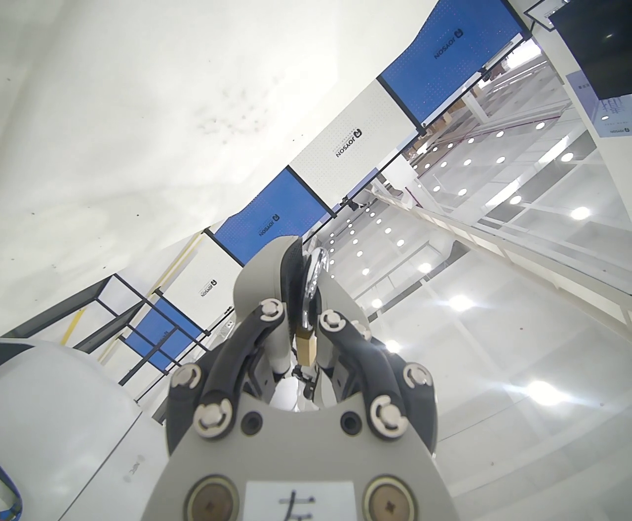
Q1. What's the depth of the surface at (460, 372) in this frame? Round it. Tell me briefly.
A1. Depth: 705 cm.

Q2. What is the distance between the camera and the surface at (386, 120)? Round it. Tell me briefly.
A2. It's roughly 273 cm from the lens.

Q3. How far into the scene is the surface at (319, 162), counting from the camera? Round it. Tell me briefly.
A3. That's 302 cm.

